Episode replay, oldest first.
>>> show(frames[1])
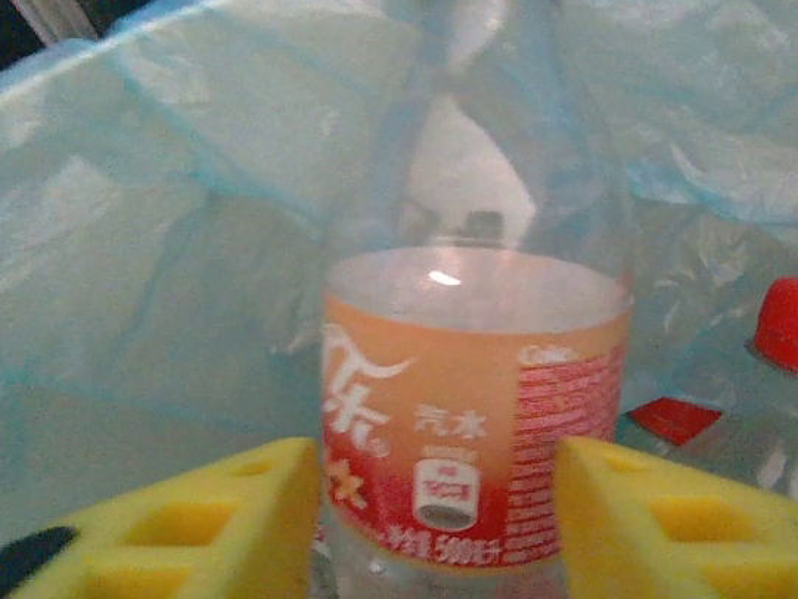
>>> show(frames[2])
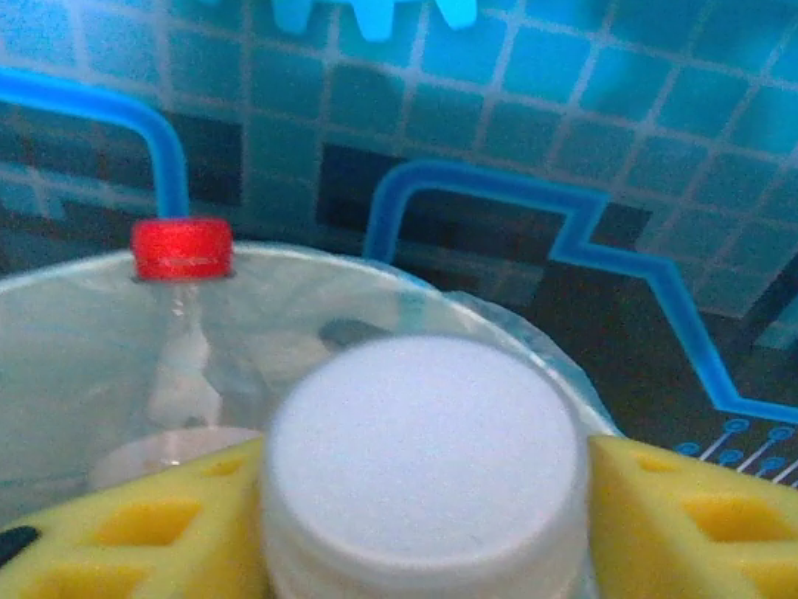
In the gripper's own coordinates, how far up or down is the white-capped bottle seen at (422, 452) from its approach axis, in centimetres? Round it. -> 2 up
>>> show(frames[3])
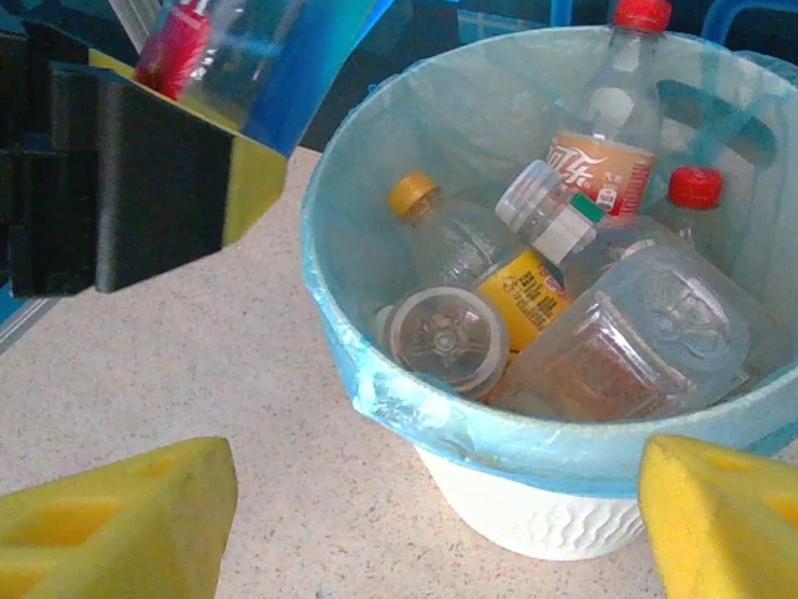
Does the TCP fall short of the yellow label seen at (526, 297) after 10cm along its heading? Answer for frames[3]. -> Yes.
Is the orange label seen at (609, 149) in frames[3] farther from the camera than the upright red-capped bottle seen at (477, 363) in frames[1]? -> Yes.
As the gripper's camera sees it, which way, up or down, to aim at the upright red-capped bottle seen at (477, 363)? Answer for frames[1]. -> up
